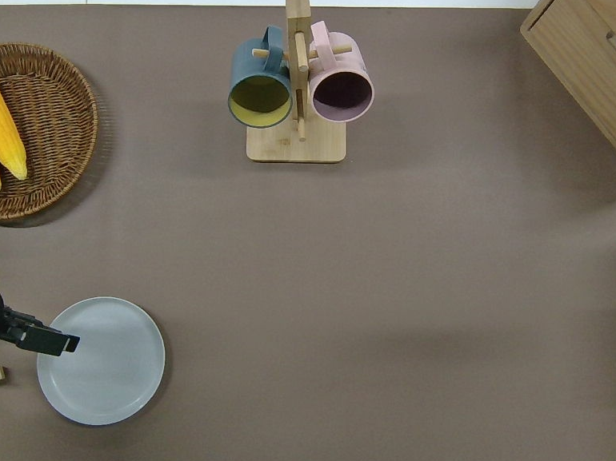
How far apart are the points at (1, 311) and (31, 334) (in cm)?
4.4
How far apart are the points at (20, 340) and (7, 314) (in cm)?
5.3
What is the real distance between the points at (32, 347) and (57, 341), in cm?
3.5
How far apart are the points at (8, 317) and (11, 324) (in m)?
0.01
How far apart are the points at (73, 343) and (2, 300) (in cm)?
11.3
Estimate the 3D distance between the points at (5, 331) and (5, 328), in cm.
0.4
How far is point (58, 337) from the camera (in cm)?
67.9
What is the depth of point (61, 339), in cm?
68.5
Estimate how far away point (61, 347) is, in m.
0.69
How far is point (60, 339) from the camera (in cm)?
68.5
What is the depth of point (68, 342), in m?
0.72
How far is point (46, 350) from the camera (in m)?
0.67
